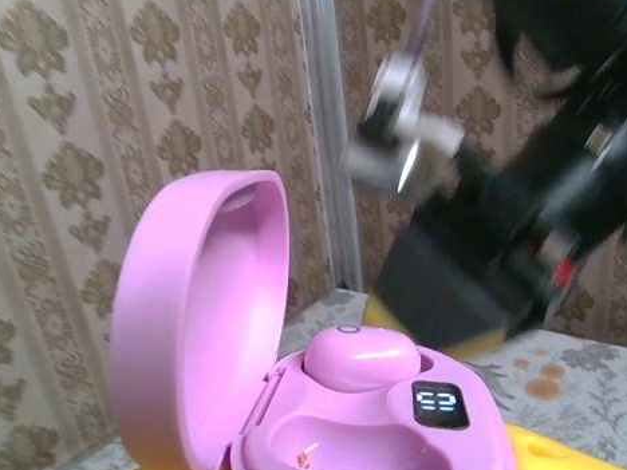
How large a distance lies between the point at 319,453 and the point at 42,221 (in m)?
0.574

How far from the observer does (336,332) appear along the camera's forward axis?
3.66 inches

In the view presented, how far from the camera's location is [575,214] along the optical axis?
0.198m

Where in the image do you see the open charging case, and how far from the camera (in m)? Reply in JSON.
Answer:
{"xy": [370, 453], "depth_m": 0.074}

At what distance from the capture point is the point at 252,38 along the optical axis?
0.766 meters

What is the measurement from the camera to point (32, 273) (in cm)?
56.9

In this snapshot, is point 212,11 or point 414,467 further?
point 212,11

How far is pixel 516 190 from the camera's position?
0.187 meters

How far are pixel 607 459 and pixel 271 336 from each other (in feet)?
1.668

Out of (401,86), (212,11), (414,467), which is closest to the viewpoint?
(414,467)

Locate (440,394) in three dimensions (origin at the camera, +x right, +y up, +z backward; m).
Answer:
(0.021, -0.026, -0.082)

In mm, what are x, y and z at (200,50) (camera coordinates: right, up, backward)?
(-144, 237, -701)

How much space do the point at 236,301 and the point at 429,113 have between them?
740 millimetres

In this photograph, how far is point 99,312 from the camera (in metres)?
0.628

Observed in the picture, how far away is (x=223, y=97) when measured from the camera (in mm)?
737

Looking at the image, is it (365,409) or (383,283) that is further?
(383,283)

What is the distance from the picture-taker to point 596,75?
215 mm

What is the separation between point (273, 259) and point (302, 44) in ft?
2.625
